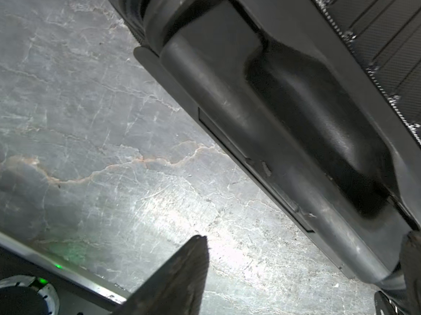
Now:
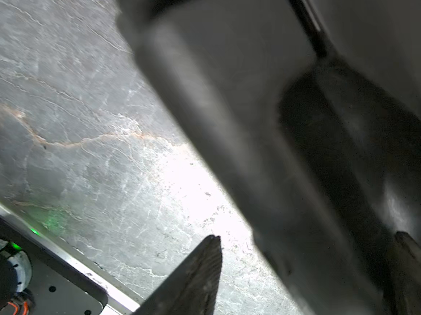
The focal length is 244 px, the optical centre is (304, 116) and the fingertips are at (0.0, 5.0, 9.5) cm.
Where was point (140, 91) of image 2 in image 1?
[136, 122]
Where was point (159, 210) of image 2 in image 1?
[167, 223]
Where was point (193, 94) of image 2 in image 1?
[196, 71]
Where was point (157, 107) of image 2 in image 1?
[153, 133]
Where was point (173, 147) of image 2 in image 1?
[171, 164]
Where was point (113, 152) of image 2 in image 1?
[120, 179]
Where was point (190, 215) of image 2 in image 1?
[196, 222]
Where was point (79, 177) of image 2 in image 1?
[93, 207]
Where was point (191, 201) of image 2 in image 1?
[195, 209]
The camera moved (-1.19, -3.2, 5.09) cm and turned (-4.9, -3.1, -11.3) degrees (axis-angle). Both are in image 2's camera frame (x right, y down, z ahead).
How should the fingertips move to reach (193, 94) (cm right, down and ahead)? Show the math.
Same point in image 1: (196, 71)
Lens distortion: small
With the camera's turn undone = (196, 71) rotated by (4.9, 3.1, 11.3) degrees = (222, 31)
Parallax in y = 31 - 94 = -63 px
Pixels from centre = 31 - 116 = -85 px
Depth = (focal length * move down - pixels from centre * move ahead) / parallax = (244 * (-3.2) - (-85) * 5.09) / (-63) = (-780.8 - (-432.65)) / (-63) = -348.15 / (-63) = 5.5 cm
Right of the camera = (x - centre x) * depth / focal length = (193 - 304) * 5.5 / 244 = -2.5 cm
Down from the camera = (y - centre y) * depth / focal length = (94 - 116) * 5.5 / 244 = -0.5 cm
From the fingertips = (right, down, depth) - fingertips = (-2.5, -0.5, 5.5) - (0.0, 5.0, 9.5) = (-2.5, -5.5, -4.0) cm
Between the fingers? no
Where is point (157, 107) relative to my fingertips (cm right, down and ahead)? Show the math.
Same point in image 1: (153, 133)
Lens distortion: small, but non-square pixels can throw off triangulation
Depth: about 24.8 cm
Right of the camera = (x - centre x) * depth / focal length = (157 - 304) * 24.8 / 244 = -14.9 cm
Down from the camera = (y - centre y) * depth / focal length = (107 - 116) * 24.8 / 244 = -0.9 cm
From the fingertips = (right, down, depth) - fingertips = (-14.9, -0.9, 24.8) - (0.0, 5.0, 9.5) = (-14.9, -5.9, 15.3) cm
Between the fingers? no
